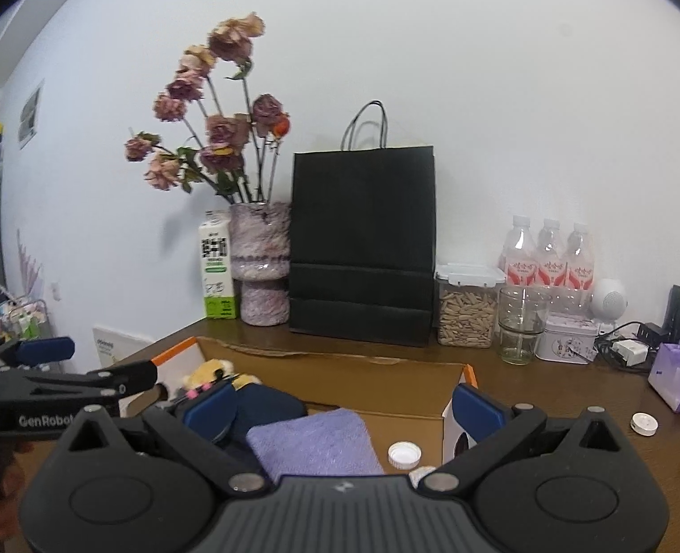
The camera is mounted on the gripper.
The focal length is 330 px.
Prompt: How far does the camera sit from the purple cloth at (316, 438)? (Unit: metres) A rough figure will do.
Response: I'd say 0.23 m.

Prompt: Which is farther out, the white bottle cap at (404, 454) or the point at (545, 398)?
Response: My answer is the point at (545, 398).

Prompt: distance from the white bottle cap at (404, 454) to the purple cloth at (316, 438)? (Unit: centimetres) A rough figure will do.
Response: Around 9 cm, point to point.

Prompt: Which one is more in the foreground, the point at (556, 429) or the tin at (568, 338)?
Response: The point at (556, 429) is closer to the camera.

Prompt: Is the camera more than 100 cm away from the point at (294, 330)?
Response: no

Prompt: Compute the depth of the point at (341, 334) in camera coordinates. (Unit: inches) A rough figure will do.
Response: Estimated at 23 in.

